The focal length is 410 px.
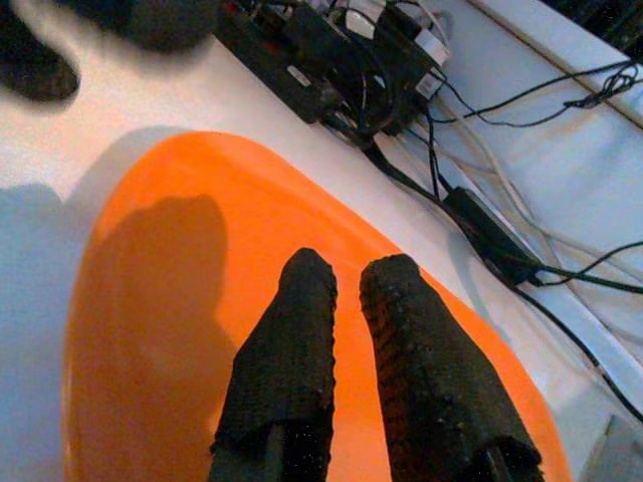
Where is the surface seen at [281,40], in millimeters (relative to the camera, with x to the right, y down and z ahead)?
(-36, -182, 367)

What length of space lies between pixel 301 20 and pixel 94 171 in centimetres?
25.8

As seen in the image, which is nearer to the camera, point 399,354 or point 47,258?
point 399,354

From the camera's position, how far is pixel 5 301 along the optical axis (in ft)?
0.33

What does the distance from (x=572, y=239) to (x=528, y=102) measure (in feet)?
0.58

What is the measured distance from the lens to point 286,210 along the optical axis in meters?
0.21

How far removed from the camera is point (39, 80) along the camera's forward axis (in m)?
0.10

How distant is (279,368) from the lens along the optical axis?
6.3cm

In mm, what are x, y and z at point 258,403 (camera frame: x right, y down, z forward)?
(-9, 24, 58)

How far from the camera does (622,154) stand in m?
0.43

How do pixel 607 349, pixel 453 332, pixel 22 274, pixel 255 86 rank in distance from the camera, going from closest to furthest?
pixel 453 332
pixel 22 274
pixel 255 86
pixel 607 349

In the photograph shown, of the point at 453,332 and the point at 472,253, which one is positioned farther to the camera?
the point at 472,253

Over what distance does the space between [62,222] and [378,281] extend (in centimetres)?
10.4

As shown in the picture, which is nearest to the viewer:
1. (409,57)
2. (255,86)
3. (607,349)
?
(255,86)

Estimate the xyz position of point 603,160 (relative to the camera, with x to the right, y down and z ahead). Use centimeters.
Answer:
(31.3, -8.7, 44.3)

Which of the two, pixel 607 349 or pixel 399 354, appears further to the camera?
pixel 607 349

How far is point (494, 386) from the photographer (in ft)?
0.20

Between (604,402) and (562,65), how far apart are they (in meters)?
0.37

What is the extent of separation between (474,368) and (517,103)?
533 millimetres

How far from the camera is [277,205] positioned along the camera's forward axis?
0.690 ft

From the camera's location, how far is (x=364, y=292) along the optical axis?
9.8 centimetres

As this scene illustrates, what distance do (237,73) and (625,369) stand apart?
0.47 meters

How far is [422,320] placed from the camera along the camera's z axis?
0.07 m
